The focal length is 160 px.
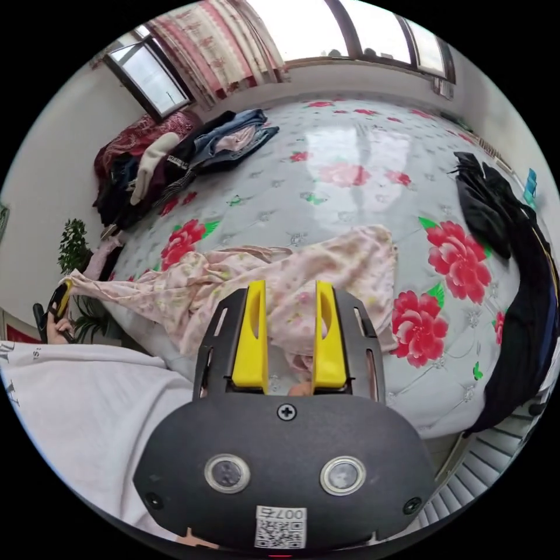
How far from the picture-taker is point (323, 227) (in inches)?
12.94

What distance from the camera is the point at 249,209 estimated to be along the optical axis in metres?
0.42

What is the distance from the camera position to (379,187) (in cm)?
32.6

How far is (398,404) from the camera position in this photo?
178 mm

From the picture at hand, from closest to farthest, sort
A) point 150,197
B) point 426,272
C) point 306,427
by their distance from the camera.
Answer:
point 306,427
point 426,272
point 150,197

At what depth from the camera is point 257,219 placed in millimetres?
394

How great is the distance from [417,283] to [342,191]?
0.27 metres

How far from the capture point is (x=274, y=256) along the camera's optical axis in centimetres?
33.4

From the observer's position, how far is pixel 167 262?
46.3 centimetres

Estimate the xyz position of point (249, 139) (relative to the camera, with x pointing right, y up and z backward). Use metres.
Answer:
(-0.123, 0.564, -0.473)

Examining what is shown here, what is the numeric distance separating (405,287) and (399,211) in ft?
0.60

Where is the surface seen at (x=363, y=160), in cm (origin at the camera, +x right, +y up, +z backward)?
(25.0, 38.1, -37.5)

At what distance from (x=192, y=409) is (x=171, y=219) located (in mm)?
752

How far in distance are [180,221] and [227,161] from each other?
30.1 centimetres

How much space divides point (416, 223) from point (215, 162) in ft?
2.35

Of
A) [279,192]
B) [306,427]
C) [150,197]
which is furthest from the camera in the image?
[150,197]

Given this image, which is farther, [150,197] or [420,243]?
[150,197]

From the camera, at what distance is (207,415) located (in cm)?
4.2

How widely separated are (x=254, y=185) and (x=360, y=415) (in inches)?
22.04

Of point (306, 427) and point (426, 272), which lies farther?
point (426, 272)

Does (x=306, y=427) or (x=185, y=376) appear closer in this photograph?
(x=306, y=427)

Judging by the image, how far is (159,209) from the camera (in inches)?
26.50

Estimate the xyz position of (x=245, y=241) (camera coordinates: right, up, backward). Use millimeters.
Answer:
(-85, 106, -377)
